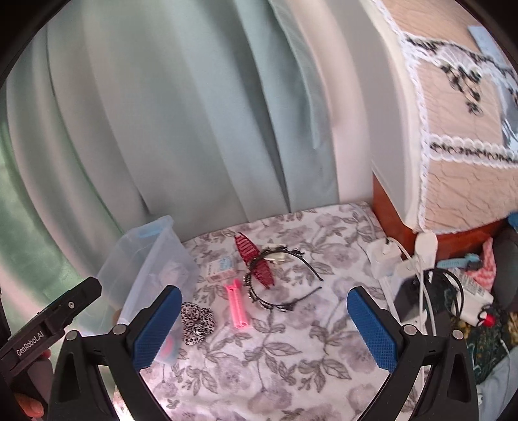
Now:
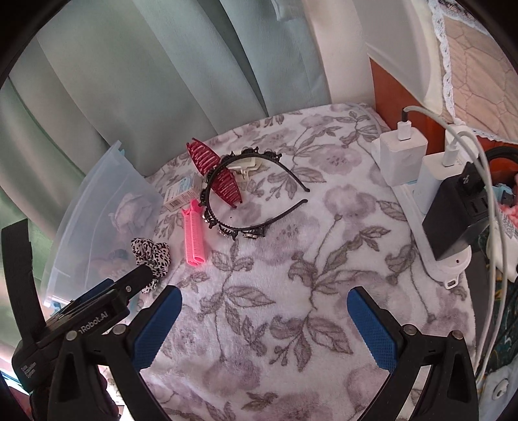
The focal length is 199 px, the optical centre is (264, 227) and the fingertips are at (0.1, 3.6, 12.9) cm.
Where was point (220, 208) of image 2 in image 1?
[257, 288]
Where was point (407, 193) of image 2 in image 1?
[386, 282]
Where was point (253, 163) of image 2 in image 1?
[282, 256]
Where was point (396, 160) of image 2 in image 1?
[379, 266]
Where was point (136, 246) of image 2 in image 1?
[187, 308]
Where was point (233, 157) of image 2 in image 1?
[269, 252]
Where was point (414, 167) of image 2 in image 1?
[391, 267]
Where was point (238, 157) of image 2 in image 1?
[272, 252]
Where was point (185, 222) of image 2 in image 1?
[229, 295]
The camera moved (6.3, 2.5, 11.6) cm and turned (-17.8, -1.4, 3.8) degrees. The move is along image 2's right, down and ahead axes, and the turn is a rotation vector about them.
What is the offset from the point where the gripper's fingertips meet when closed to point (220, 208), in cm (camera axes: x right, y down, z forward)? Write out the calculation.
Same point in image 1: (257, 288)
Lens distortion: small
Corrected for the turn = (257, 288) rotated by (17.8, 1.4, -3.8) degrees = (264, 225)
Parallax in x = 264 - 220 = 44 px
Pixels from centre = 264 - 264 = 0 px
Depth = (focal length · move right - pixels from centre · move ahead) / parallax = (199 · 6.3 - 0 · 11.6) / 44 = (1253.7 - 0) / 44 = 1253.7 / 44 = 28.5 cm
Right of the camera = (x - centre x) · depth / focal length = (220 - 264) · 28.5 / 199 = -6.3 cm
Down from the camera = (y - centre y) · depth / focal length = (208 - 227) · 28.5 / 199 = -2.7 cm
From the fingertips = (right, down, depth) - fingertips = (-6.3, -2.7, 28.5) - (0.1, 3.6, 12.9) = (-6.4, -6.3, 15.6) cm
Is that point where the fingertips would close? no
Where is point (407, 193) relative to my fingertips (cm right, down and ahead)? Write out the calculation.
Same point in image 1: (386, 282)
Lens distortion: too large to triangulate
Depth by eye ≈ 15.9 cm
Right of the camera ≈ 14.4 cm
Down from the camera ≈ -3.5 cm
From the fingertips = (right, down, depth) - fingertips = (14.4, -3.5, 15.9) - (0.1, 3.6, 12.9) = (14.3, -7.1, 3.0) cm
Is that point where the fingertips would close? no
